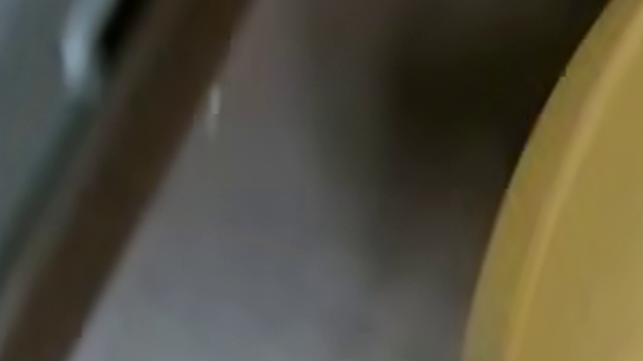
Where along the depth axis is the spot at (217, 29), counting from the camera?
15.3 centimetres

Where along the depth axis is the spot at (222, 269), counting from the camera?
16.1 centimetres

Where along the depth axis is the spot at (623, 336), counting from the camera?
10.7 centimetres

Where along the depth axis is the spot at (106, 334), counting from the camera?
16.2 centimetres

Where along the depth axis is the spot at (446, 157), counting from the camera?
15.9 centimetres

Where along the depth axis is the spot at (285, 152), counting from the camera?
15.9 centimetres

